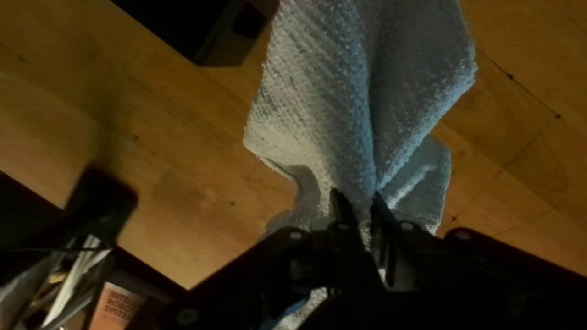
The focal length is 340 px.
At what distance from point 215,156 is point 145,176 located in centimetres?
9.6

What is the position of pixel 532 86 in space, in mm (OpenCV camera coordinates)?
(248, -84, 352)

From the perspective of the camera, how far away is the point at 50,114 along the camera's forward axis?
40.9 centimetres

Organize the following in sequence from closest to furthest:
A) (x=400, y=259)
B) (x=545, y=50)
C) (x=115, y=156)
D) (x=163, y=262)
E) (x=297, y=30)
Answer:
(x=400, y=259), (x=297, y=30), (x=545, y=50), (x=115, y=156), (x=163, y=262)

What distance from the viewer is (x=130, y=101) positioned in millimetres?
395

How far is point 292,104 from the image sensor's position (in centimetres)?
15.8

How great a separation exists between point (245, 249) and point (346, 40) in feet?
1.156

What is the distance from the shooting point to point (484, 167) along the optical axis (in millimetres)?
383

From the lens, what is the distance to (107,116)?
15.90 inches

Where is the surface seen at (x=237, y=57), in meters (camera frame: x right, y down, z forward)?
(-0.057, -0.108, 0.333)

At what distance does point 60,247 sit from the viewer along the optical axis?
325 millimetres

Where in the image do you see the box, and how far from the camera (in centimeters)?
(201, 34), 23.7 centimeters

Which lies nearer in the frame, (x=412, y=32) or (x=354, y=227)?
(x=354, y=227)

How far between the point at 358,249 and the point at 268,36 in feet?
1.014

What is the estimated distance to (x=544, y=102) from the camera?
0.356 m

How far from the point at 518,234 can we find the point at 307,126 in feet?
1.230

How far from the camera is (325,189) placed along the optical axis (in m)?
0.162

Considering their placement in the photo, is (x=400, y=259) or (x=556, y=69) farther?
(x=556, y=69)
